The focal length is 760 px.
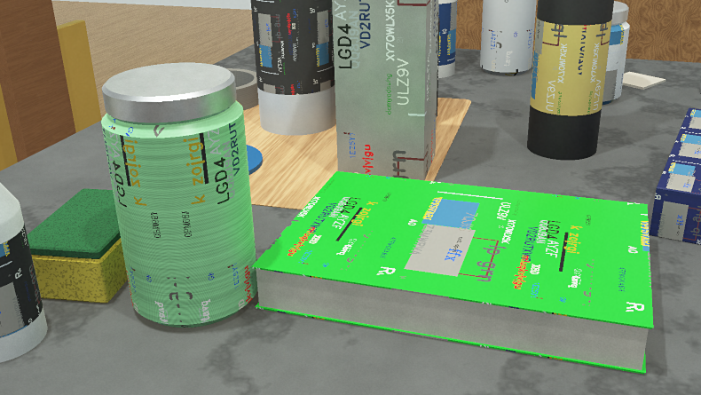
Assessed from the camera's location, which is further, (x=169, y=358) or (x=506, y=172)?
(x=506, y=172)

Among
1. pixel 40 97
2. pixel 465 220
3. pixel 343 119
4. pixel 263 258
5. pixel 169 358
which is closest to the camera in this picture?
pixel 169 358

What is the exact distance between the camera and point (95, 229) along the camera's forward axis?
1.534ft

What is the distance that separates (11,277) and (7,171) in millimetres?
293

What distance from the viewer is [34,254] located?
17.74 inches

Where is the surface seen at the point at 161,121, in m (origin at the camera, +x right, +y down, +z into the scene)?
(-0.095, -0.038, 0.379)

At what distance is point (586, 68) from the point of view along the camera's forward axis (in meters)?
0.615

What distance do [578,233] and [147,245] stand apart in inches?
10.05

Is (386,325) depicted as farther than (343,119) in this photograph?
No

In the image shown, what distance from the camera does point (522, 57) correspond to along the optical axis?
0.876 meters

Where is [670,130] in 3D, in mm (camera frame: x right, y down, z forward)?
(299, -63, 710)

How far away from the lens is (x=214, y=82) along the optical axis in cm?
39.6

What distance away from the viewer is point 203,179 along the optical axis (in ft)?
1.294

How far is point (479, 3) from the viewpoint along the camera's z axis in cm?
116.2

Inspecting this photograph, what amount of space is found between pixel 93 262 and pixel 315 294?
0.436 ft

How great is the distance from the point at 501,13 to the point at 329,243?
1.625 feet

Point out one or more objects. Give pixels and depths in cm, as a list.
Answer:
- book [469,267]: 43.0 cm
- sponge [80,249]: 44.4 cm
- jar [181,191]: 39.2 cm

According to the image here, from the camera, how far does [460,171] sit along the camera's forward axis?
631 millimetres
